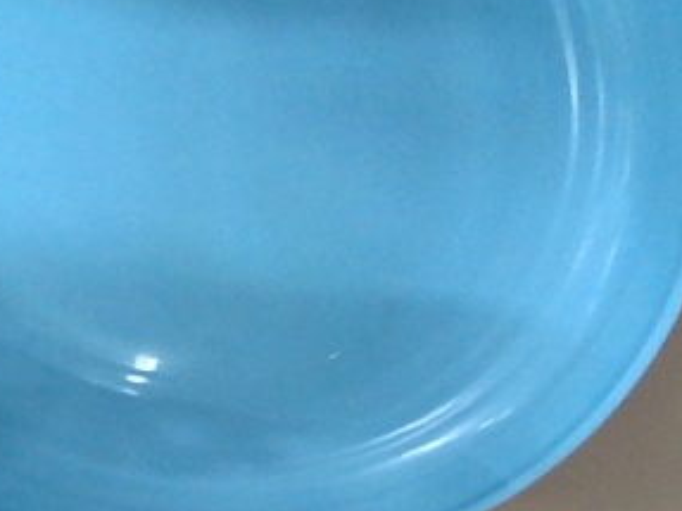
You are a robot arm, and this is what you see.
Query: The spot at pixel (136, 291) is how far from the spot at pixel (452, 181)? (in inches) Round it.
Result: I'd say 3 in.
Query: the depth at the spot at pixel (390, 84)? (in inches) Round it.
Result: Around 7 in.
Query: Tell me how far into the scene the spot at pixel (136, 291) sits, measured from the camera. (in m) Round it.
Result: 0.20 m.
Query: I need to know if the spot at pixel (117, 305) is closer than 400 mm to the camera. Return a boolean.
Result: true
